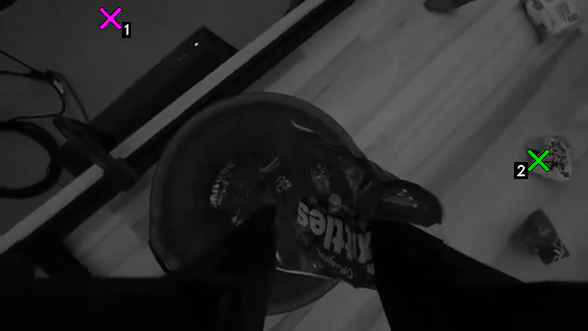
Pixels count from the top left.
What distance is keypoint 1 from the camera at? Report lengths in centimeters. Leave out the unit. 116.2
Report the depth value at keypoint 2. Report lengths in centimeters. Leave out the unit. 40.8
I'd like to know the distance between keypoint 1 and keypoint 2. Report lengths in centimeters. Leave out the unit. 143.0
